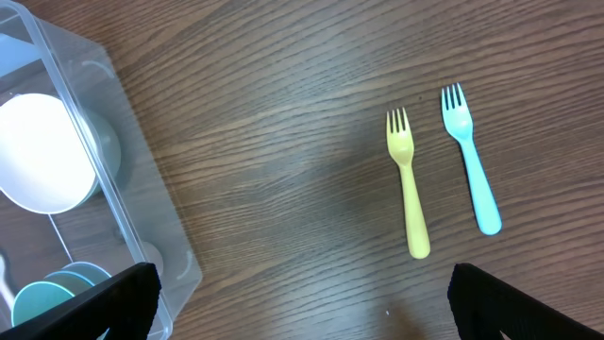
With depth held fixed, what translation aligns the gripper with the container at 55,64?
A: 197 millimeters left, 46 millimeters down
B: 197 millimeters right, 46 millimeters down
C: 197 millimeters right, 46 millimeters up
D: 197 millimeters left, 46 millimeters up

D

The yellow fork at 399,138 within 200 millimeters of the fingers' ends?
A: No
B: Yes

A

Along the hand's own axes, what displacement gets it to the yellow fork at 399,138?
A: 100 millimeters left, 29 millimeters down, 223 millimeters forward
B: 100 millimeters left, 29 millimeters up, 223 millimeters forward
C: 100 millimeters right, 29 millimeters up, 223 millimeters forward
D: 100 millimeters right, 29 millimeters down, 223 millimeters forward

D

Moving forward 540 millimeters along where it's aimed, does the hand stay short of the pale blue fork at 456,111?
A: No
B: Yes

A

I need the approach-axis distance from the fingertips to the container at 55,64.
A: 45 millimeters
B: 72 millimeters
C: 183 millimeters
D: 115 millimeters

C

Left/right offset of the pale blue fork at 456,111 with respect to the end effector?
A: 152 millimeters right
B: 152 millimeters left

A

